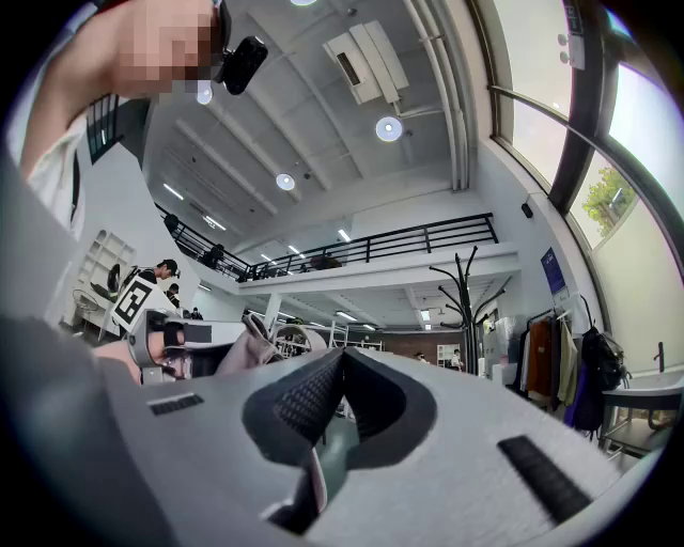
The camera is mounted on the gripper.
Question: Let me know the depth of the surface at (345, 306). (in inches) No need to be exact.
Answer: 192 in.

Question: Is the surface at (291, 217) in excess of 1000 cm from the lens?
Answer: No.

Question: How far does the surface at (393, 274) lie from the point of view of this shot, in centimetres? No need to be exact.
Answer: 282 cm.

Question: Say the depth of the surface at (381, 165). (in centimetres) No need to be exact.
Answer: 411 cm.

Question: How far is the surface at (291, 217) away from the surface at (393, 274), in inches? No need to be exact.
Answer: 187 in.

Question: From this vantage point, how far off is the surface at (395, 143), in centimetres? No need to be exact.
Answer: 345 cm.

